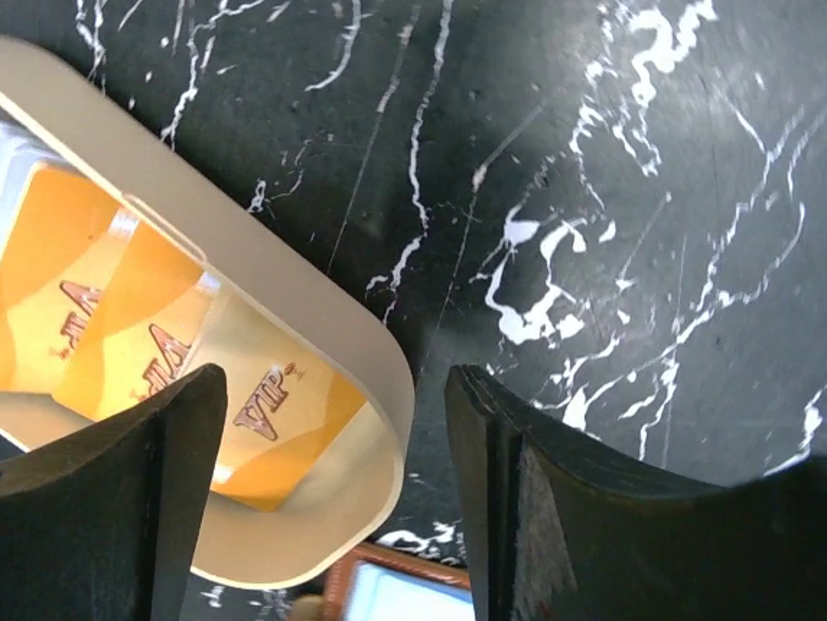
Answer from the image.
| the tan tray at [247, 549] lateral offset from jaws (metres) | left: 0.033 |
